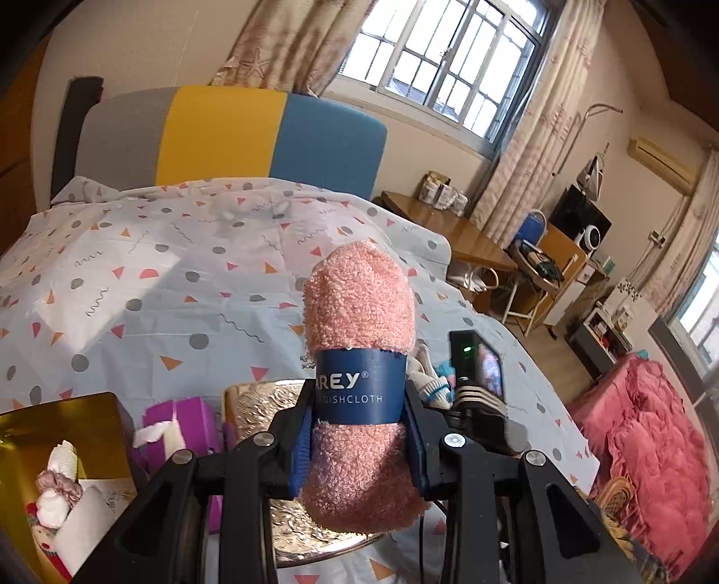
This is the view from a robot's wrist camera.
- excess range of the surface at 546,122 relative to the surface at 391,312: 797mm.
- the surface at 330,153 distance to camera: 789mm.
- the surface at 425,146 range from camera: 1131mm.
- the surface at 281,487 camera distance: 64mm.
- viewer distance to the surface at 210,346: 353mm.
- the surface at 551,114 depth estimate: 869mm.
